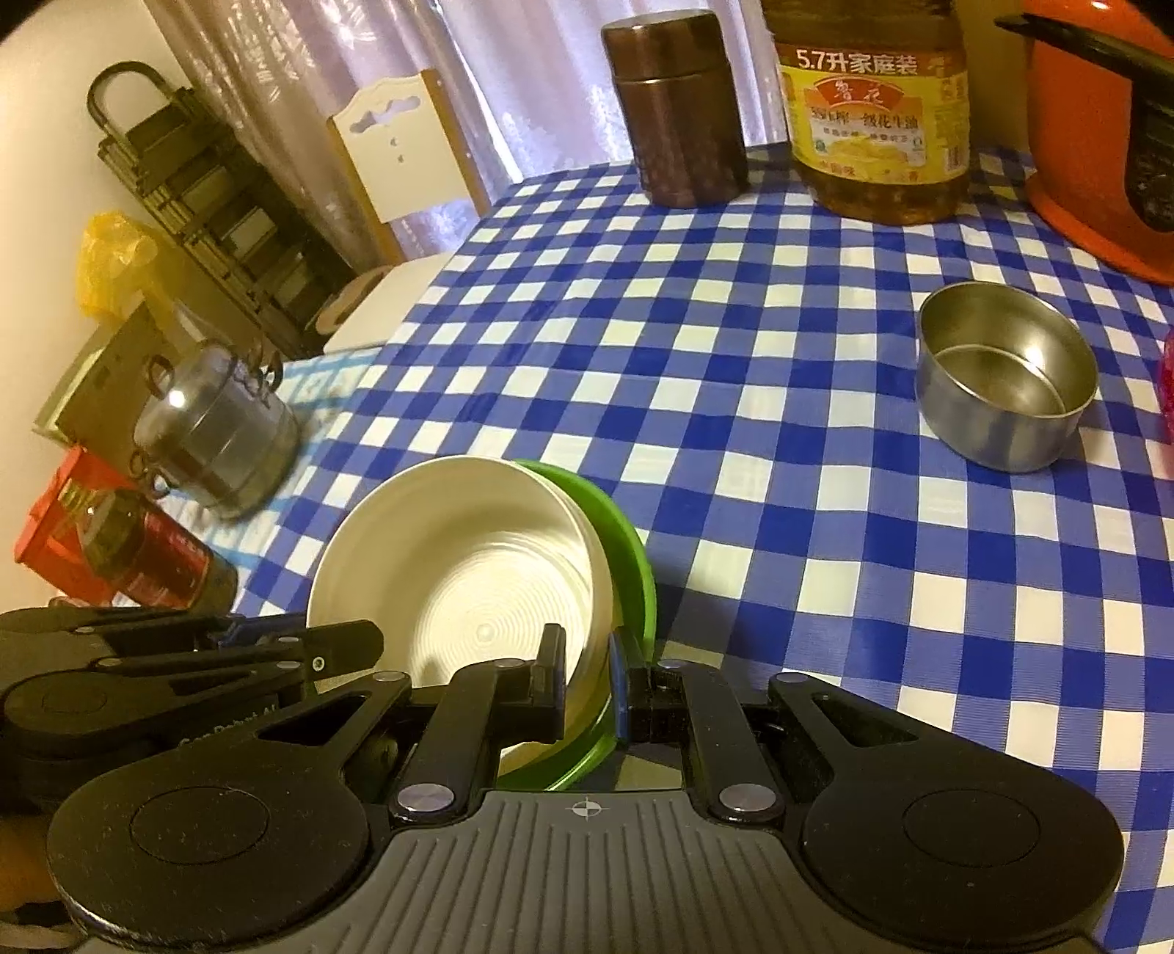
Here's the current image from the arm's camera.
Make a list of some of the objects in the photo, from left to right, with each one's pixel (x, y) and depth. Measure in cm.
1. glass sauce bottle: [128, 541], 59.9 cm
2. metal pot: [216, 428], 76.6 cm
3. white chair: [403, 147], 113.8 cm
4. green bowl: [566, 762], 15.2 cm
5. brown thermos: [672, 73], 36.3 cm
6. stainless steel bowl: [1005, 379], 25.9 cm

